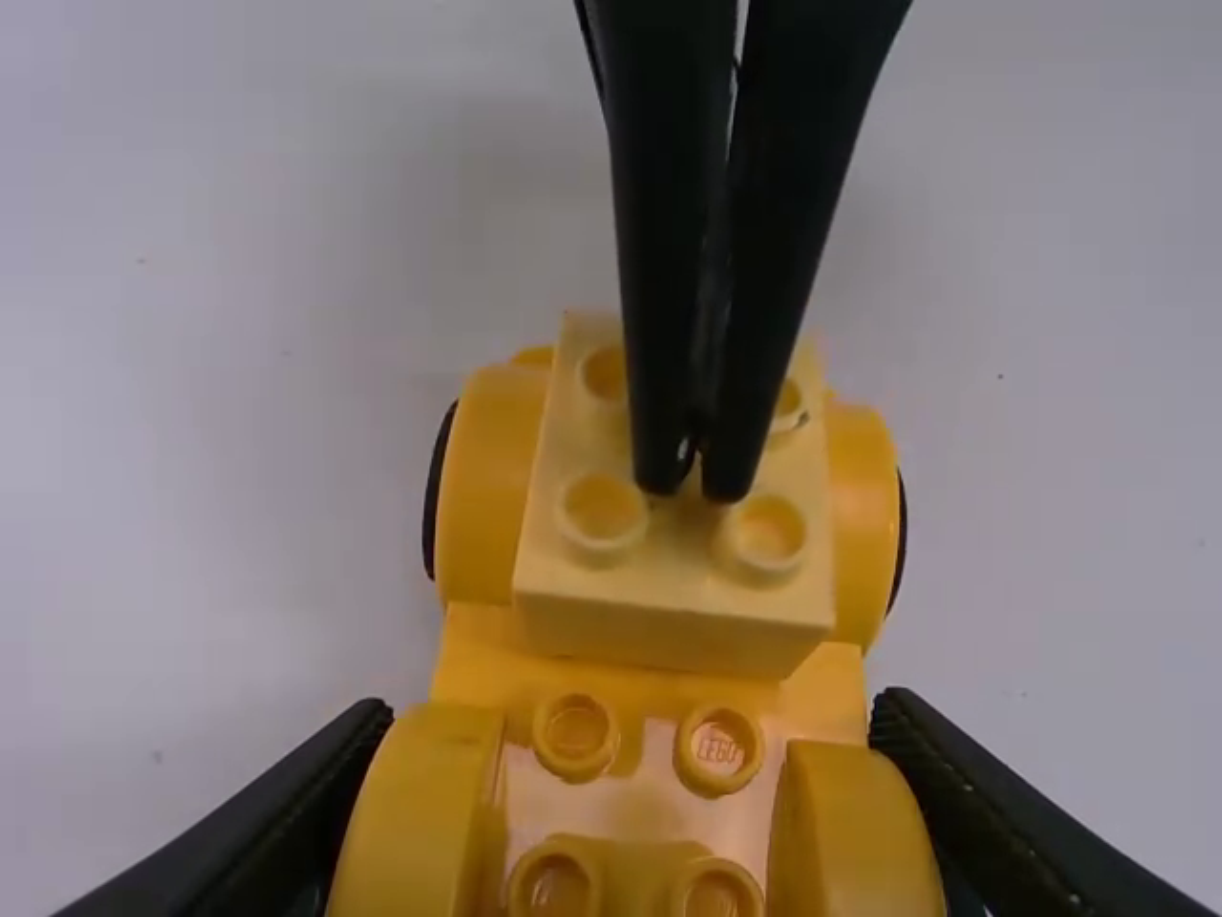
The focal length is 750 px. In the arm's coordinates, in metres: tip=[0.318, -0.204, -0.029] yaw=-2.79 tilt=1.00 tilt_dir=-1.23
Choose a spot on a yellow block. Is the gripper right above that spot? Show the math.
Yellow block: at (684, 583)
Where the gripper would land: (631, 736)
Gap right in the picture: about 0.006 m
Gap up in the picture: about 0.010 m
Picture right, in the arm's axes = (cos(yaw), sin(yaw)) = (cos(-2.79), sin(-2.79)) = (-0.939, -0.344)
Picture up, in the arm's axes = (-sin(yaw), cos(yaw)) = (0.344, -0.939)
Move = gap right * picture right + gap up * picture up = 0.006 * (-0.939, -0.344) + 0.010 * (0.344, -0.939) = (-0.002, -0.011) m
Target = tip + move = (0.318, -0.204) + (-0.002, -0.011) = (0.316, -0.215) m
Length of the move = sqrt((-0.002)^2 + (-0.011)^2) = 0.011 m
Lined up (within 0.02 m)? 0.011 < 0.02, so yes
